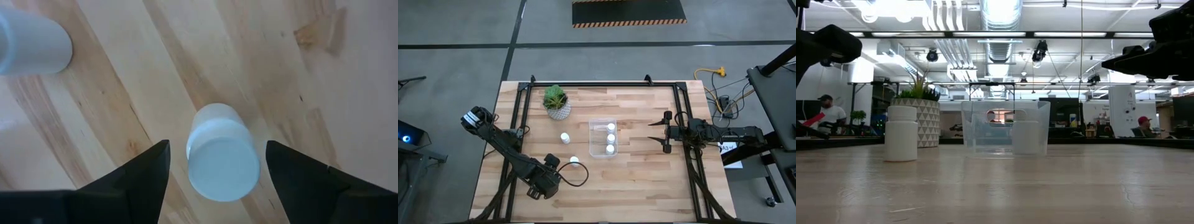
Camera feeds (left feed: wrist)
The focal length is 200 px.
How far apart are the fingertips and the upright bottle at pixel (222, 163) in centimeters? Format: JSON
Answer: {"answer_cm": 1.2}
